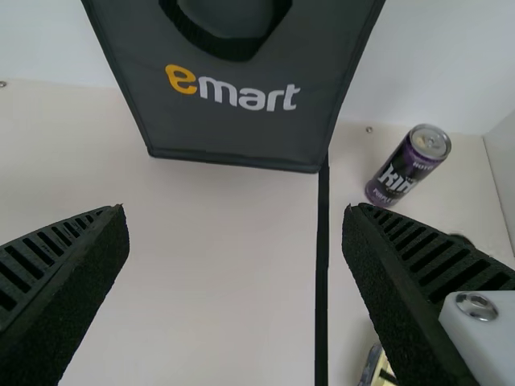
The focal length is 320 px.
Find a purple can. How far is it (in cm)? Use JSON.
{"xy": [424, 148], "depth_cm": 39.6}
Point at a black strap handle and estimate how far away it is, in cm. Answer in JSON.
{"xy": [231, 48], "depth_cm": 28.9}
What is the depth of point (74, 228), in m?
0.095
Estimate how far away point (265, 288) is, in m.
0.452
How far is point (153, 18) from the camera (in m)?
0.289
